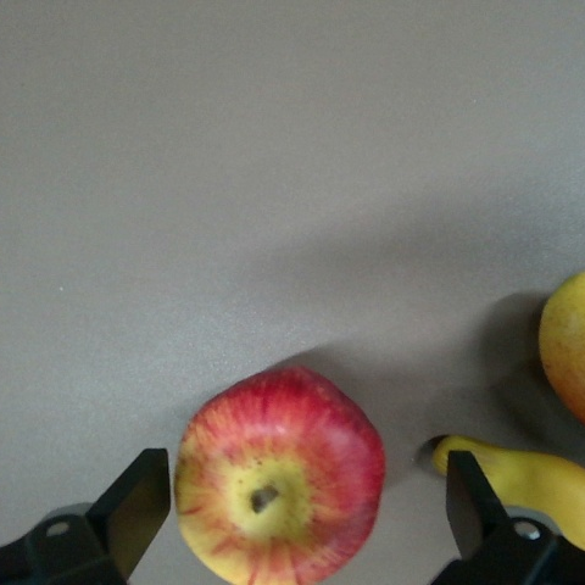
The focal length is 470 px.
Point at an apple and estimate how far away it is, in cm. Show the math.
Pixel: (280, 469)
Endpoints: (174, 475), (384, 475)
Apparent size = 384 - 174 = 210 px
True size ≈ 6.6 cm
Depth = focal length * true size / apparent size = 470 * 6.6 / 210 = 14.8 cm
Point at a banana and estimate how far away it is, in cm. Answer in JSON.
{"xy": [549, 484], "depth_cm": 17.7}
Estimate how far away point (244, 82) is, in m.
0.21
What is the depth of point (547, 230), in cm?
20.3
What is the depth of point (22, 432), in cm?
20.8
